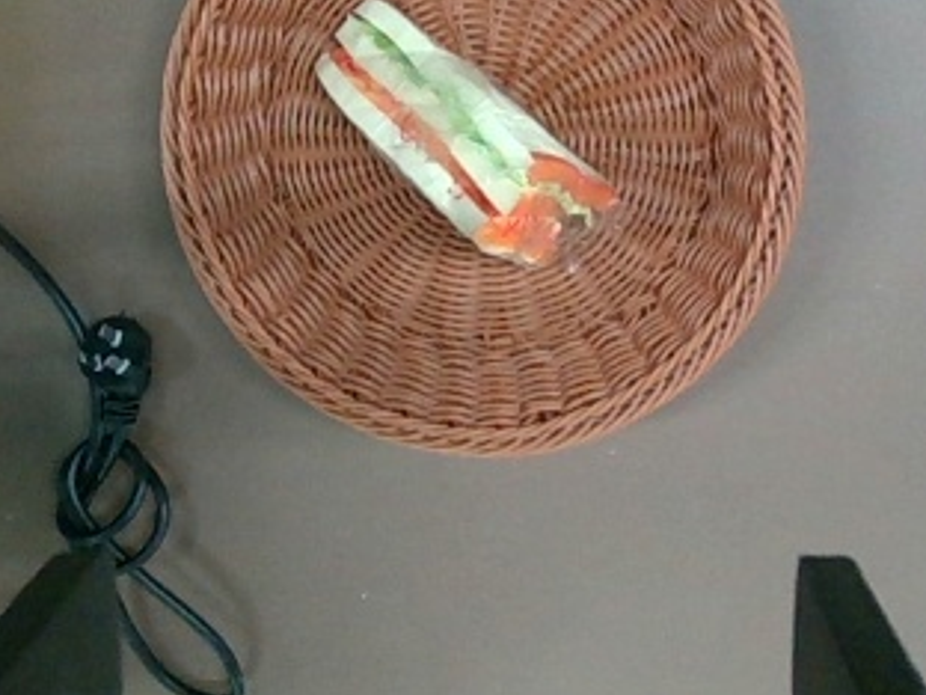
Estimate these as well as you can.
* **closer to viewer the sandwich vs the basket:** The sandwich.
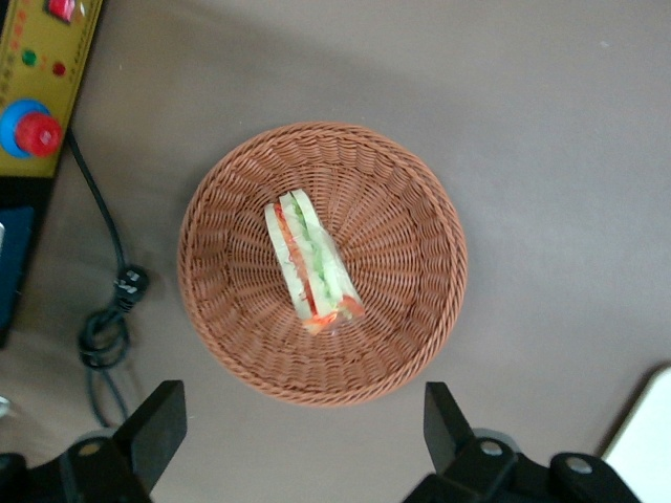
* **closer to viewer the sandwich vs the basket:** The sandwich.
